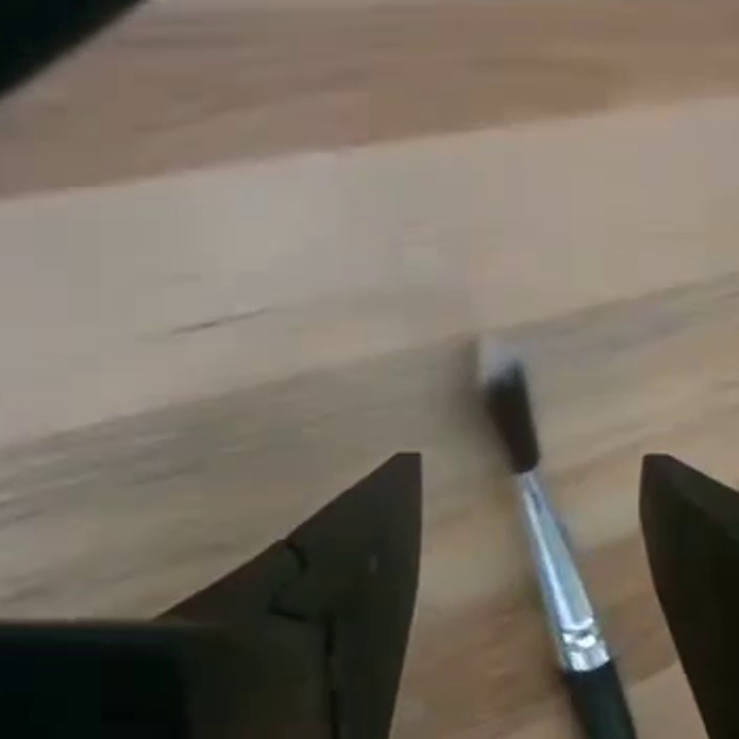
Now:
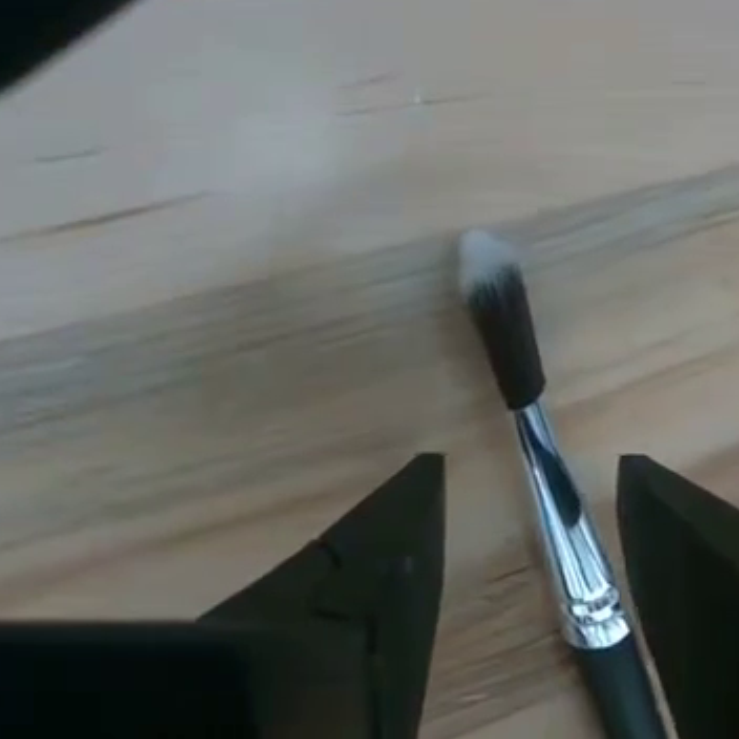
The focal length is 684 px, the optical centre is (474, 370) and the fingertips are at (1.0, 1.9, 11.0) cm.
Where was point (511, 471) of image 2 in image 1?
[512, 526]
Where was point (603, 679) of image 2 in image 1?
[588, 699]
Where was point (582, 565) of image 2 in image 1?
[570, 601]
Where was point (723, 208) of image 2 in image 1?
[681, 316]
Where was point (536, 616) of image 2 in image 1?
[531, 646]
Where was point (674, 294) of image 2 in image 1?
[643, 384]
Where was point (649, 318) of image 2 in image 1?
[623, 402]
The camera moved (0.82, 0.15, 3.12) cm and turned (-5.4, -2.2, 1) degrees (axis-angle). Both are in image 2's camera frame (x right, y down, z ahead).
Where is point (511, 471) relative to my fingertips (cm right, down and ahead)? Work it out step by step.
Match in image 1: (512, 526)
Lens distortion: small
Without the rotation = (512, 526) rotated by (5.4, 2.2, -1) degrees = (540, 459)
Parallax in x = 540 - 511 = 29 px
Pixels from centre = 540 - 474 = 66 px
Depth = (focal length * move right - pixels from centre * move ahead) / parallax = (684 * 0.82 - 66 * 3.12) / 29 = (560.88 - 205.92) / 29 = 354.96 / 29 = 12.2 cm
Right of the camera = (x - centre x) * depth / focal length = (511 - 474) * 12.2 / 684 = 0.7 cm
Down from the camera = (y - centre y) * depth / focal length = (471 - 370) * 12.2 / 684 = 1.8 cm
Offset = (right, down, depth) - fingertips = (0.7, 1.8, 12.2) - (1.0, 1.9, 11.0) = (-0.3, -0.1, 1.2) cm
Would closing now pinch that exact spot? maybe
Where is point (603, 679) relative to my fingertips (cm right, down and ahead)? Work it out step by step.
Match in image 1: (588, 699)
Lens distortion: small
Without the rotation = (588, 699) rotated by (5.4, 2.2, -1) degrees = (615, 623)
Parallax in y = 623 - 679 = -56 px
Pixels from centre = 623 - 370 = 253 px
Depth = (focal length * move down - pixels from centre * move ahead) / parallax = (684 * 0.15 - 253 * 3.12) / (-56) = (102.6 - 789.36) / (-56) = -686.76 / (-56) = 12.3 cm
Right of the camera = (x - centre x) * depth / focal length = (603 - 474) * 12.3 / 684 = 2.3 cm
Down from the camera = (y - centre y) * depth / focal length = (679 - 370) * 12.3 / 684 = 5.6 cm
Offset = (right, down, depth) - fingertips = (2.3, 5.6, 12.3) - (1.0, 1.9, 11.0) = (1.3, 3.7, 1.3) cm
Would closing now pinch that exact spot? no
